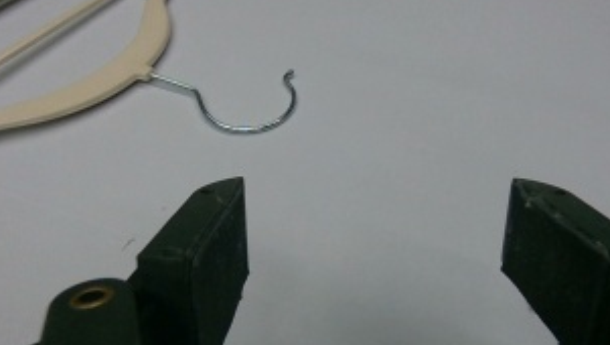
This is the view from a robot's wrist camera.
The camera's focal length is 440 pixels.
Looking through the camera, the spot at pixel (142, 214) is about 18.0 cm away.
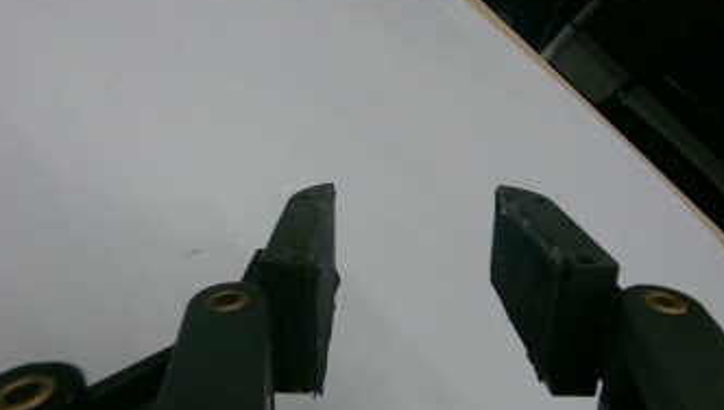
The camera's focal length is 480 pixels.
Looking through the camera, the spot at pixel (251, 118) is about 22.4 cm away.
